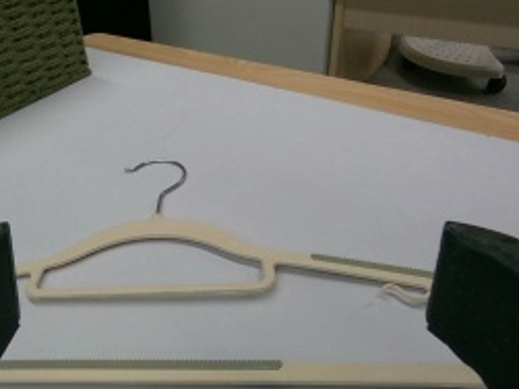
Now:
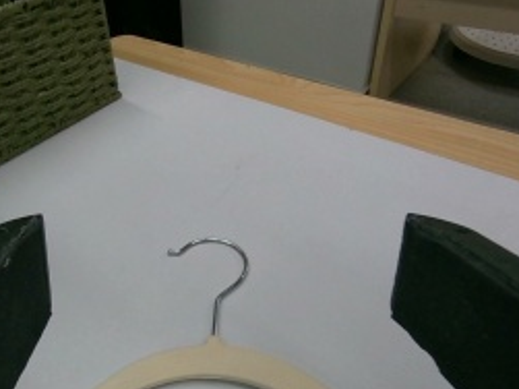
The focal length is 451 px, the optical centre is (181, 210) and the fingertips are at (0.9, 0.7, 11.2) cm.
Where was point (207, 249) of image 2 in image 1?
[155, 166]
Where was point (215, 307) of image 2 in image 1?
[160, 198]
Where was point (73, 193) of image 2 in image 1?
[48, 139]
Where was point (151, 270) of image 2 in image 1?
[111, 181]
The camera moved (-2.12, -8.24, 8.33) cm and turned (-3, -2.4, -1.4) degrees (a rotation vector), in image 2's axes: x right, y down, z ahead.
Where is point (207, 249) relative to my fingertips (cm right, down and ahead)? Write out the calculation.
In image 1: (155, 166)
Lens distortion: small
Without the rotation = (155, 166) rotated by (3, 2.4, 1.4) degrees = (175, 142)
Disparity in y = 142 - 249 = -107 px
Pixels from centre = 142 - 210 = -68 px
Depth = (focal length · move down - pixels from centre · move ahead) / disparity = (451 · (-8.24) - (-68) · 8.33) / (-107) = (-3716.24 - (-566.44)) / (-107) = -3149.8 / (-107) = 29.4 cm
Right of the camera = (x - centre x) · depth / focal length = (207 - 181) · 29.4 / 451 = 1.7 cm
Down from the camera = (y - centre y) · depth / focal length = (249 - 210) · 29.4 / 451 = 2.5 cm
From the fingertips = (right, down, depth) - fingertips = (1.7, 2.5, 29.4) - (0.9, 0.7, 11.2) = (0.8, 1.8, 18.2) cm
Would the fingertips close on that exact spot? no
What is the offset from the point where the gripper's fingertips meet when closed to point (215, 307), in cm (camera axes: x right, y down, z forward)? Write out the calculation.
In image 1: (160, 198)
Lens distortion: small
Without the rotation = (160, 198) rotated by (3, 2.4, 1.4) degrees = (179, 174)
Disparity in y = 174 - 307 = -133 px
Pixels from centre = 174 - 210 = -36 px
Depth = (focal length · move down - pixels from centre · move ahead) / disparity = (451 · (-8.24) - (-36) · 8.33) / (-133) = (-3716.24 - (-299.88)) / (-133) = -3416.36 / (-133) = 25.7 cm
Right of the camera = (x - centre x) · depth / focal length = (215 - 181) · 25.7 / 451 = 1.9 cm
Down from the camera = (y - centre y) · depth / focal length = (307 - 210) · 25.7 / 451 = 5.5 cm
From the fingertips = (right, down, depth) - fingertips = (1.9, 5.5, 25.7) - (0.9, 0.7, 11.2) = (1.0, 4.8, 14.5) cm
Would the fingertips close on that exact spot? no
